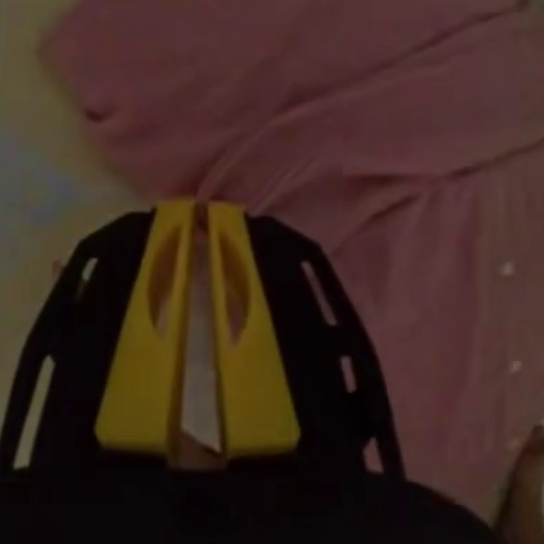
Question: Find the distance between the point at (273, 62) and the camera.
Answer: 7.7 in

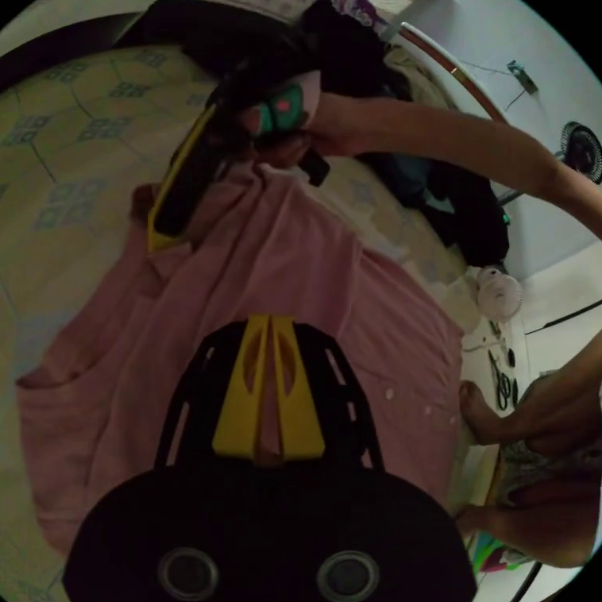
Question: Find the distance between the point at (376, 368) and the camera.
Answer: 10.3 in

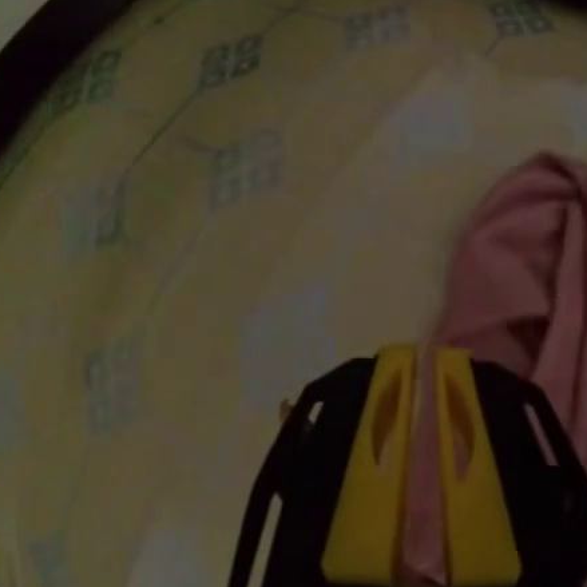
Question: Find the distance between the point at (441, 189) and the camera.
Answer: 10.3 in

